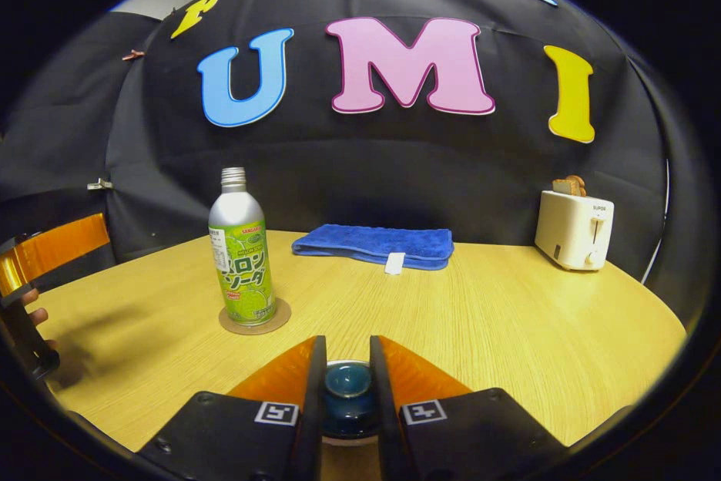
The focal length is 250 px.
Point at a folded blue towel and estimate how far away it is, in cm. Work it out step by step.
Position in the image: (376, 245)
Endpoints: (292, 246), (451, 252)
Apparent size = √((451 − 292)² + (252 − 246)²) = 159 px
True size ≈ 37.5 cm
Distance = focal length × true size ÷ apparent size = 250 × 37.5 ÷ 159 = 59.0 cm
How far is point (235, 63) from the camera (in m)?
0.49
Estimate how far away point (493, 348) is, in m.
0.21
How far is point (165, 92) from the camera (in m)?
0.56
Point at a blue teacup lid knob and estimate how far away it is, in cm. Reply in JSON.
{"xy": [347, 385], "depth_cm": 9.3}
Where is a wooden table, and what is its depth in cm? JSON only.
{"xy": [507, 319], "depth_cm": 26.2}
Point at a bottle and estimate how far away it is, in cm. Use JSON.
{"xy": [242, 257], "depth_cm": 25.1}
